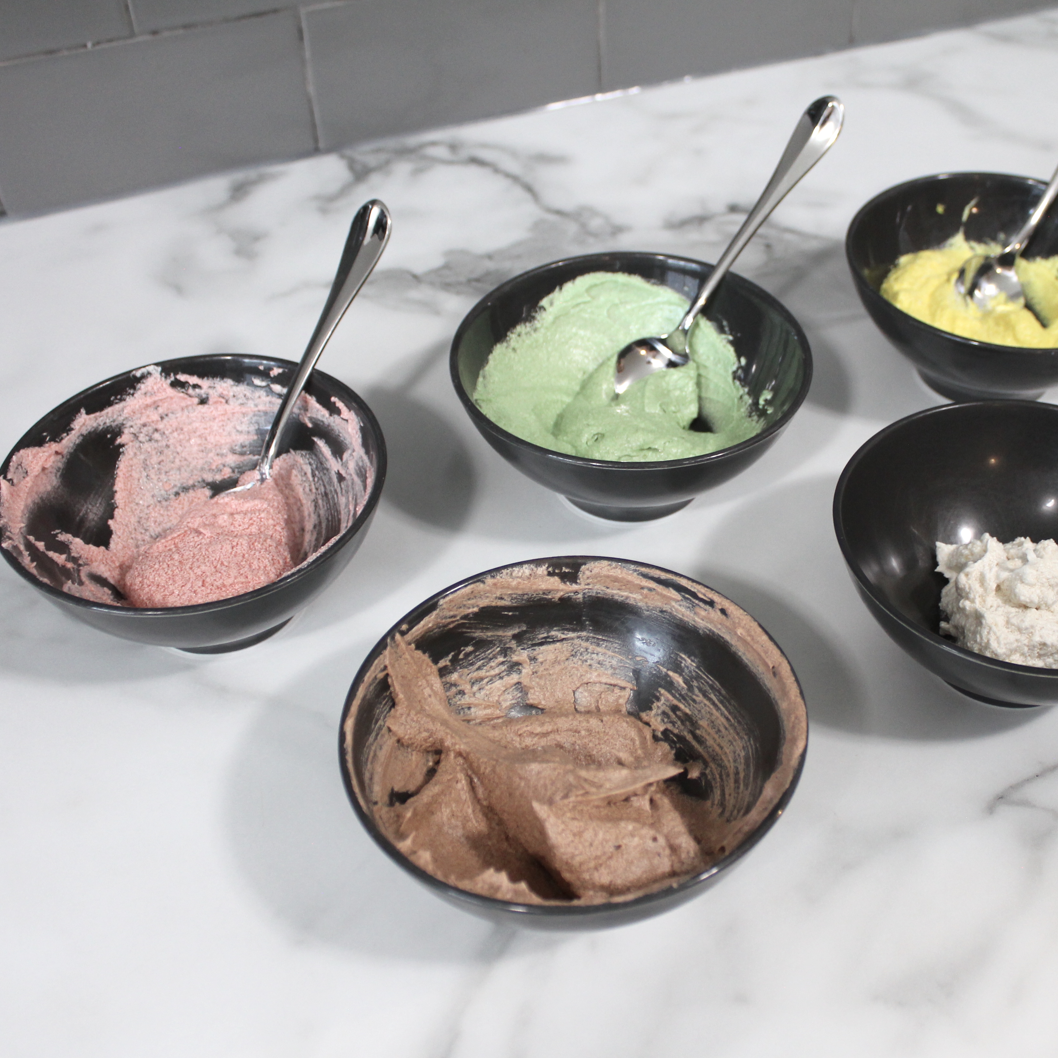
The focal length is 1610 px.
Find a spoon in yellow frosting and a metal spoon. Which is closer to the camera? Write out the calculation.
Spoon in yellow frosting: at (1003, 265), depth ≈ 74.3 cm
Metal spoon: at (779, 186), depth ≈ 66.6 cm
Comparison: 66.6 < 74.3
Closer to the camera: metal spoon
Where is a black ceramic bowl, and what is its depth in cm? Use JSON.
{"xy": [630, 649], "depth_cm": 57.6}
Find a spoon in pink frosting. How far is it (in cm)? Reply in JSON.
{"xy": [331, 316], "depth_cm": 61.9}
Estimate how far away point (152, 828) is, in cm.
55.0
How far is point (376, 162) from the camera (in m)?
0.869
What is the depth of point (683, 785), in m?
0.558
